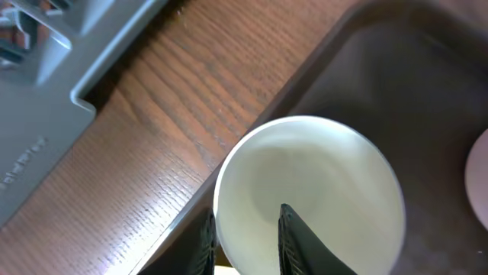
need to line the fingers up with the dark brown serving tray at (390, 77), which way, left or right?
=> Right
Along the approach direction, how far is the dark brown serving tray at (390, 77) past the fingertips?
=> Approximately 11.7 cm
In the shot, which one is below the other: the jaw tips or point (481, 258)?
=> Point (481, 258)
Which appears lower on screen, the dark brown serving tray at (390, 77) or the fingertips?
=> The fingertips
